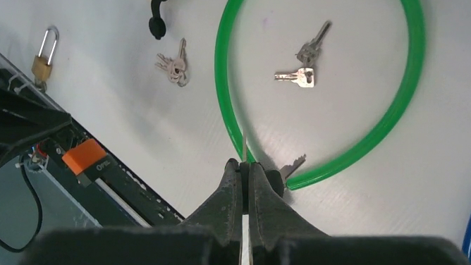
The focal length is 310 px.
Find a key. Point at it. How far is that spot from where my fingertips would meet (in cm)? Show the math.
Where the fingertips would meet: at (246, 167), depth ≈ 14.9 cm
Key: at (302, 77), depth ≈ 28.2 cm
Forward = object depth − fingertip depth = 28.2 − 14.9 = 13.3 cm
Right of the fingertips ≈ 5.0 cm
Down from the fingertips ≈ -6.9 cm
Total distance = √(forward² + right² + down²) = √(13.3² + 5.0² + (-6.9)²) = 15.8 cm
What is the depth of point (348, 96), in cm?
27.1
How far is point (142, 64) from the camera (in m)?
0.368
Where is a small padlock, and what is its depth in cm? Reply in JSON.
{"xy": [42, 63], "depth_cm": 43.9}
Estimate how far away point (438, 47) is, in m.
0.233
